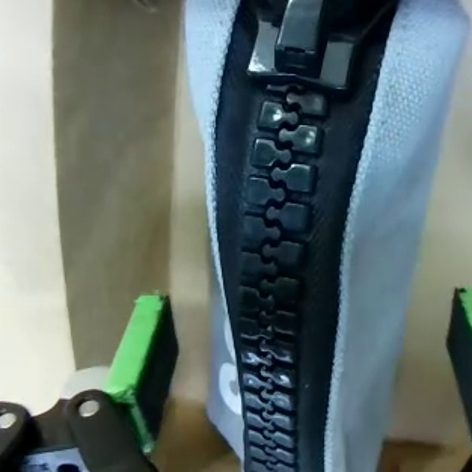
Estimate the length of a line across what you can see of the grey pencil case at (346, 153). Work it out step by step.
Physical size ≈ 5.7 cm
Opposite edges: (205, 153), (438, 153)
Apparent size = 438 − 205 = 233 px
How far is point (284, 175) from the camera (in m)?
0.114
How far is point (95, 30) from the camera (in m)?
0.141
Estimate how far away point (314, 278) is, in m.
0.120
